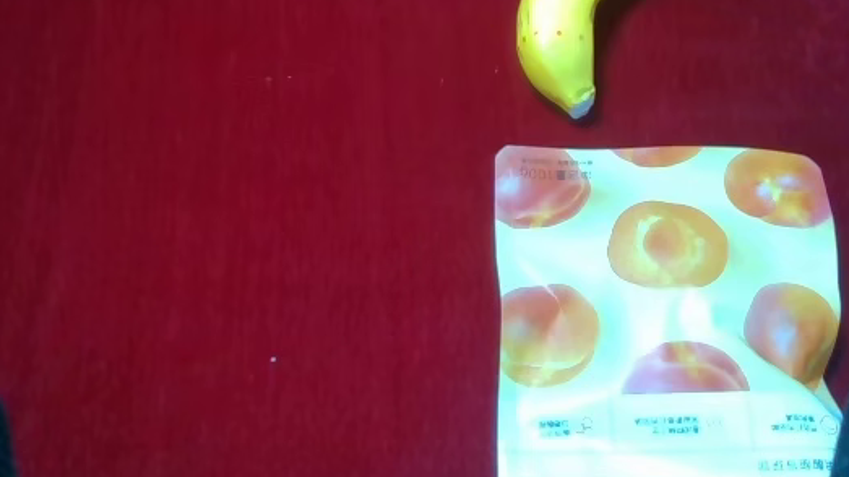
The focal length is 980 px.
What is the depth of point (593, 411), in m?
0.359
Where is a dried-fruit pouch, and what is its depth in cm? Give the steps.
Position in the image: (663, 354)
Edge pixels: (500, 372), (823, 368)
Apparent size = sqrt((823 - 500)**2 + (372 - 368)**2) = 323 px
Real size ~ 12.0 cm
Depth = focal length * real size / apparent size = 980 * 12.0 / 323 = 36.4 cm
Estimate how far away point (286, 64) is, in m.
0.453
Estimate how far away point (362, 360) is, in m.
0.380
